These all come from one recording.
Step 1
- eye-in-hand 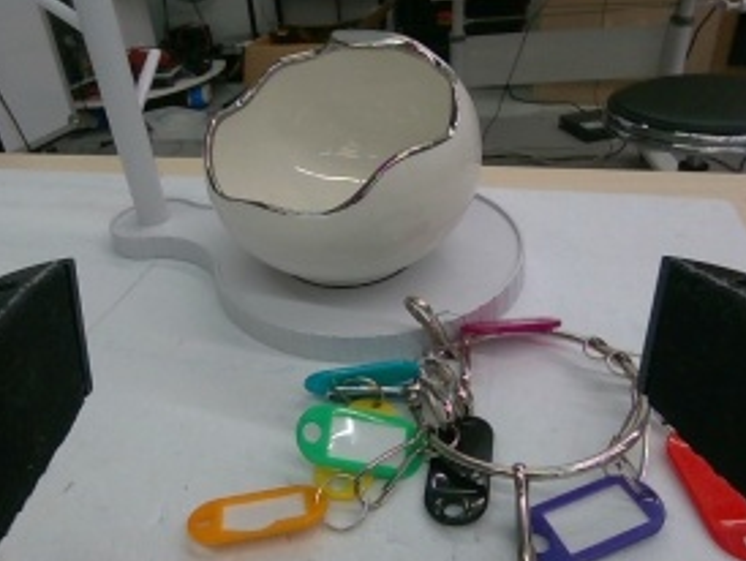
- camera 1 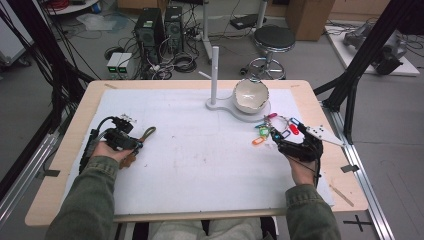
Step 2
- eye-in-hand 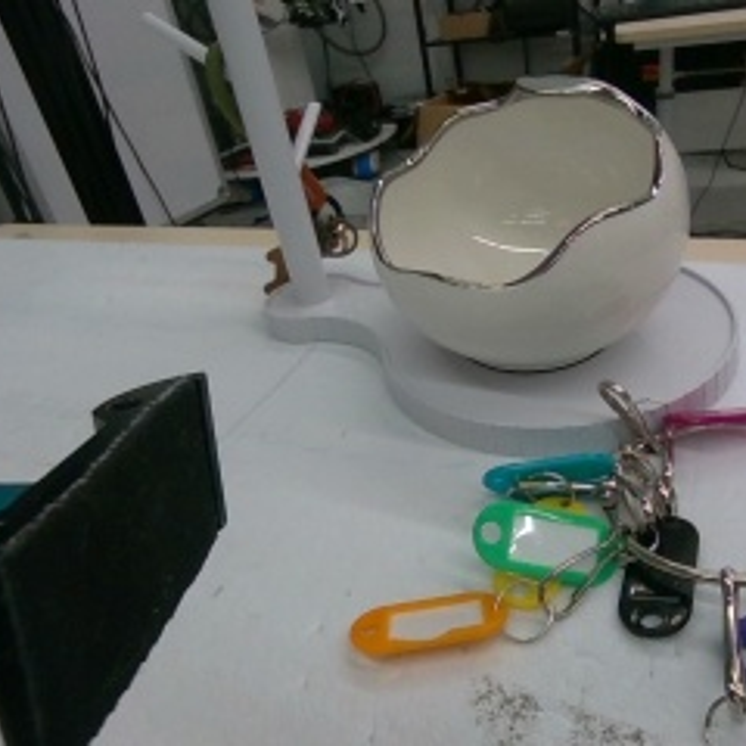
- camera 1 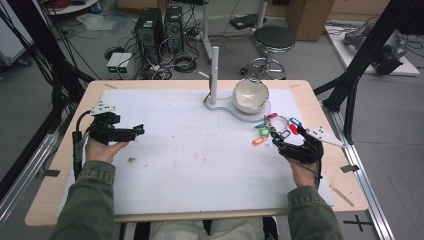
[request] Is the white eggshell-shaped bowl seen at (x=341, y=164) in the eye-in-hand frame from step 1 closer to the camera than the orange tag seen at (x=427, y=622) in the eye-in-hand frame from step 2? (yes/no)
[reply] No
